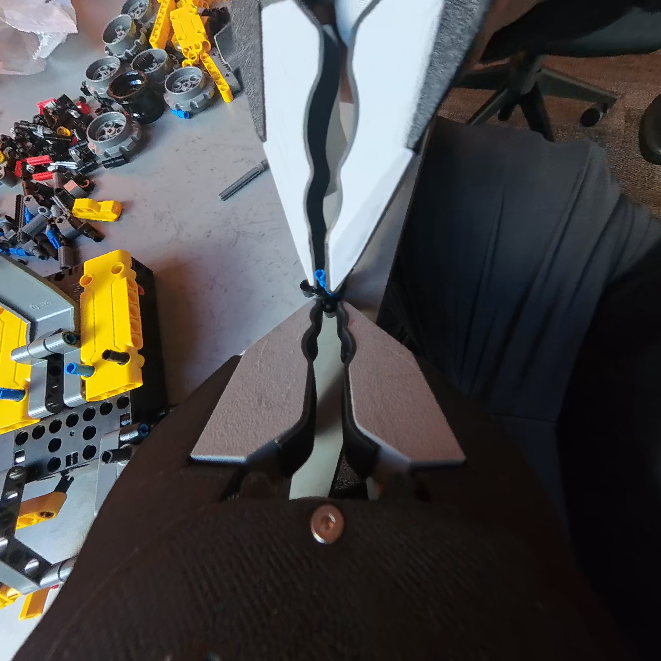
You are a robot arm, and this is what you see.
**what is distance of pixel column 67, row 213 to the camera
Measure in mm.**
approx. 194 mm

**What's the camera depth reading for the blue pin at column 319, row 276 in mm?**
approx. 133 mm

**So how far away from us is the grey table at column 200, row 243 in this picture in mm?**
approx. 179 mm

